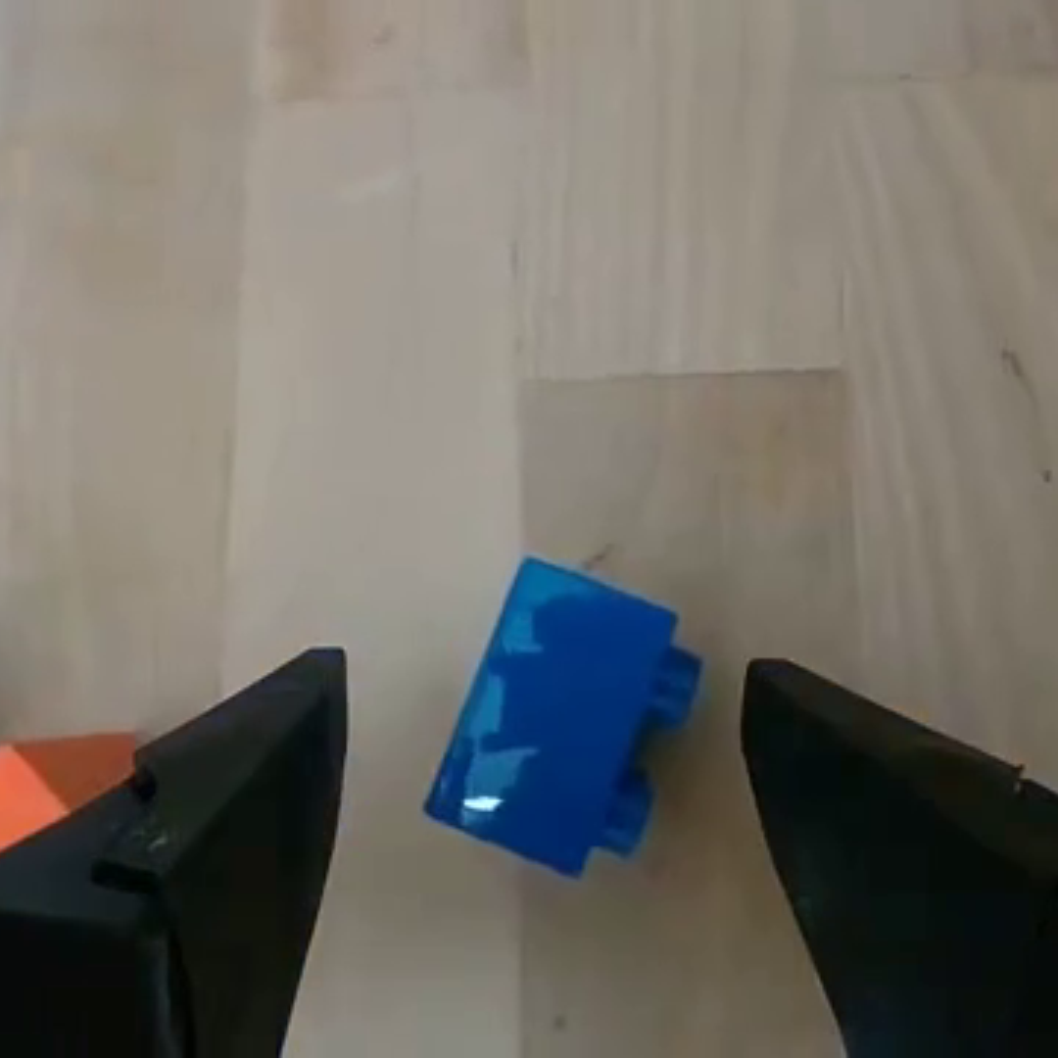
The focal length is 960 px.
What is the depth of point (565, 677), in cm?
10.6
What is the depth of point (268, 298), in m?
0.155
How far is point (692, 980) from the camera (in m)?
0.128
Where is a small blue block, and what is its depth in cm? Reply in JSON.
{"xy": [551, 721], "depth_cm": 10.5}
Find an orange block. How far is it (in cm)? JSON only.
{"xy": [27, 800], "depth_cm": 11.4}
